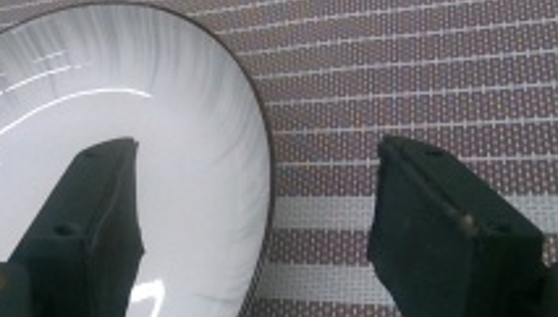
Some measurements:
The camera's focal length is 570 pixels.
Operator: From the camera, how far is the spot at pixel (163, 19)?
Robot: Maybe 0.208 m.
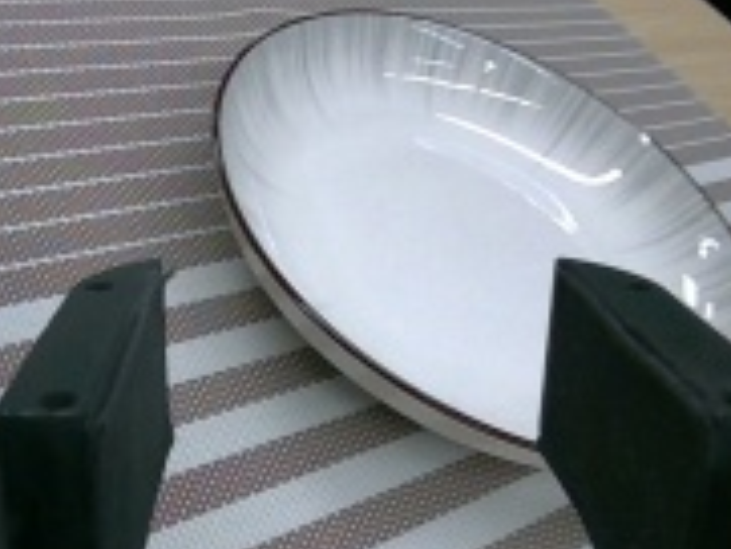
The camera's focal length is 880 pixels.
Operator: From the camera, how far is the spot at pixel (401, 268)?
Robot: Maybe 0.279 m.
